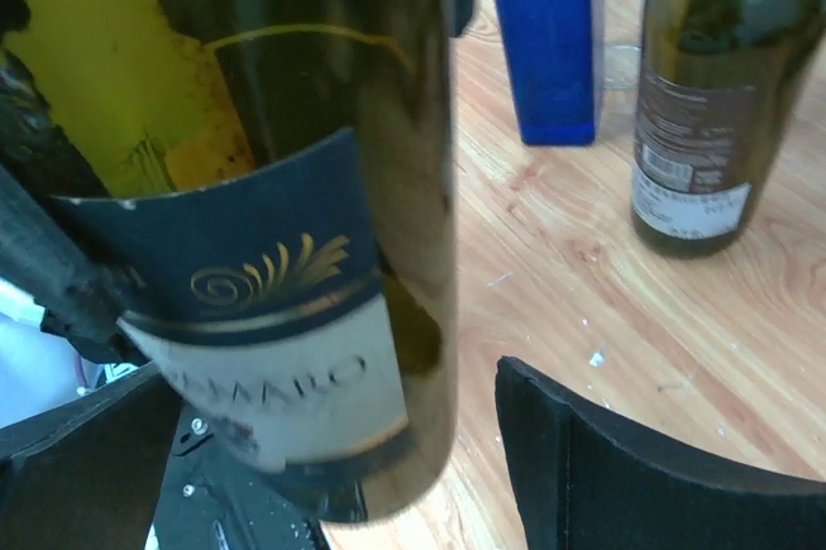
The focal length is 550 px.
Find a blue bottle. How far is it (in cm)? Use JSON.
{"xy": [552, 28], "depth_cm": 35.9}
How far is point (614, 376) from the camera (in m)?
0.36
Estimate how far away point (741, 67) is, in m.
0.23
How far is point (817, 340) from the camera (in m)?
0.32
